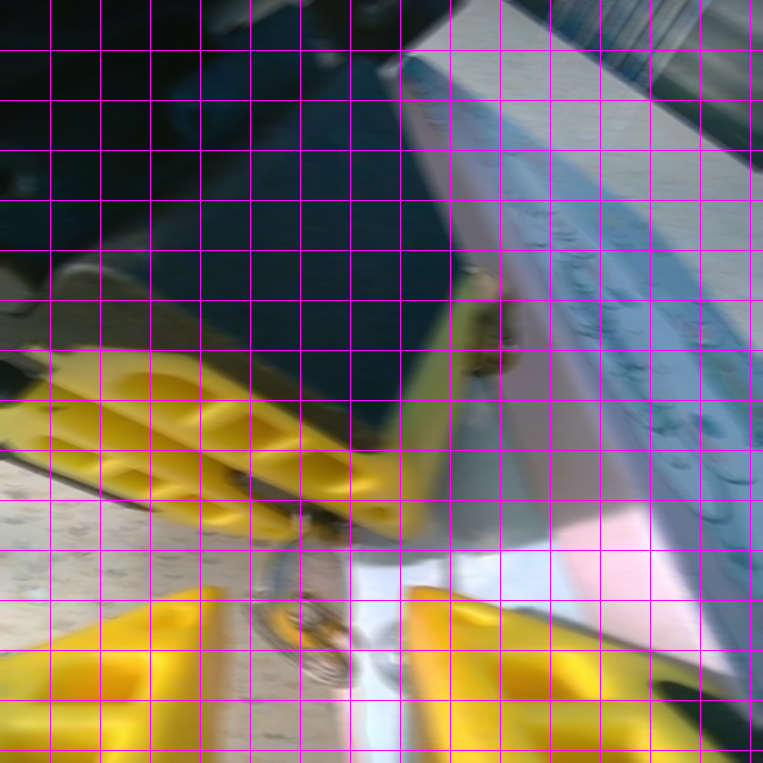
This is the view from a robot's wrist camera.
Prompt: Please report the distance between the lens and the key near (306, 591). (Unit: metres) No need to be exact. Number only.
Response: 0.10

